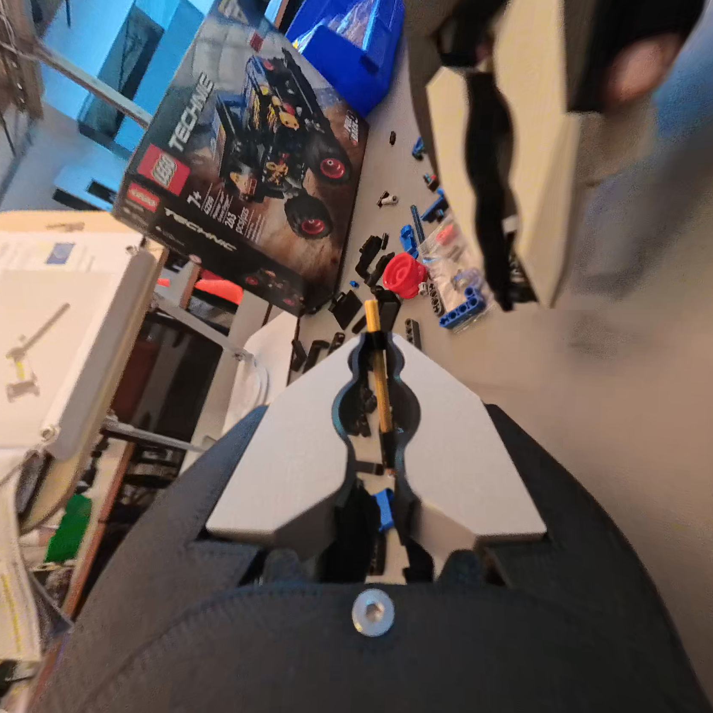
- From the camera's viewpoint, is point (47, 515) closer in than the yellow axle at (378, 363)? (Y/N)
- N
- Now determine: point (70, 584) or point (649, 223), which is farther from the camera?
- Comparing how far point (70, 584) and point (649, 223) are from the camera, the farther is point (70, 584).
- When you look at this picture and think about how far things are from the camera, which would you say is nearer, point (408, 13) or point (96, 222)?
- Of point (408, 13) and point (96, 222), nearest the camera position is point (408, 13).
- Please compute the straight-line distance between the yellow axle at (378, 363) and point (47, 515). Answer in millimeters. No need to be exact.
- Point (47, 515) lies at a distance from the yellow axle at (378, 363) of about 304 mm.
- What's the distance to point (704, 392) from the camera position? Answer in millimeters. No need to be exact.
- Point (704, 392) sits 121 mm from the camera.
